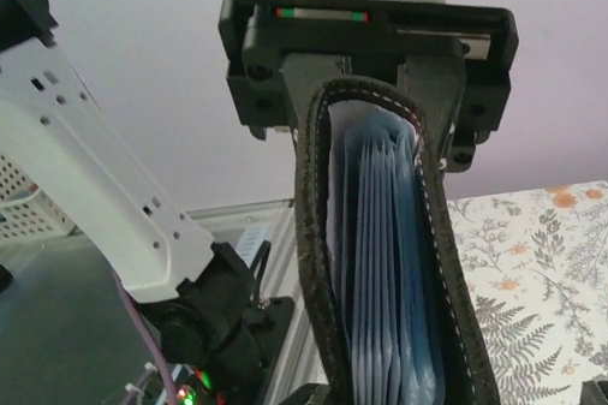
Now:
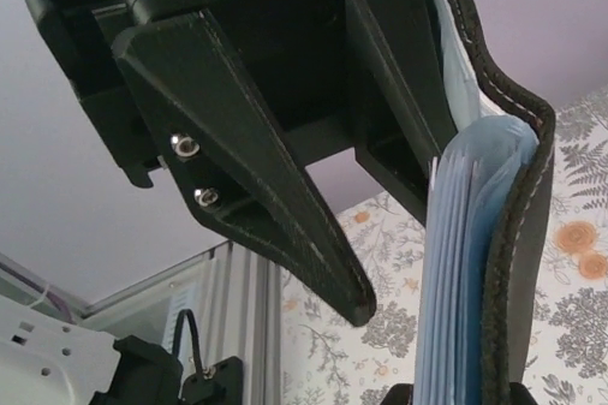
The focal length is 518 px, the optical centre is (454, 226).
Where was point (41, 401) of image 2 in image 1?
[143, 268]
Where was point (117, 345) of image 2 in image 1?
[214, 246]
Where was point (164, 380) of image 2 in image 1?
[238, 291]
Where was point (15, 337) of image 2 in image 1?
[145, 207]
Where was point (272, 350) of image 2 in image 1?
hidden
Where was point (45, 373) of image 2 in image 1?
[155, 245]
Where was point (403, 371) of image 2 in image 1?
hidden
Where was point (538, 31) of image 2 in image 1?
out of view
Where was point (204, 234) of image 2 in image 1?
[292, 184]
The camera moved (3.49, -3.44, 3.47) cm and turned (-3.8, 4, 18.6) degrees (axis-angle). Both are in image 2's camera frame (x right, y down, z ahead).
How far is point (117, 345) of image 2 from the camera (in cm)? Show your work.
In image 1: (214, 246)
Lens distortion: small
Without the rotation = (214, 246) rotated by (3.8, -4, -18.6) degrees = (185, 296)
Disparity in x = 185 - 117 = 68 px
Pixels from centre = 185 - 454 = -269 px
Depth = (focal length · move right - pixels from centre · move ahead) / disparity = (518 · 3.49 - (-269) · 3.47) / 68 = (1807.82 - (-933.43)) / 68 = 2741.25 / 68 = 40.3 cm
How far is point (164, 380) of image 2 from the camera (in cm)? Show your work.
In image 1: (238, 291)
Lens distortion: small
Without the rotation = (238, 291) rotated by (3.8, -4, -18.6) degrees = (225, 331)
Disparity in x = 225 - 164 = 61 px
Pixels from centre = 225 - 454 = -229 px
Depth = (focal length · move right - pixels from centre · move ahead) / disparity = (518 · 3.49 - (-229) · 3.47) / 61 = (1807.82 - (-794.63)) / 61 = 2602.45 / 61 = 42.7 cm
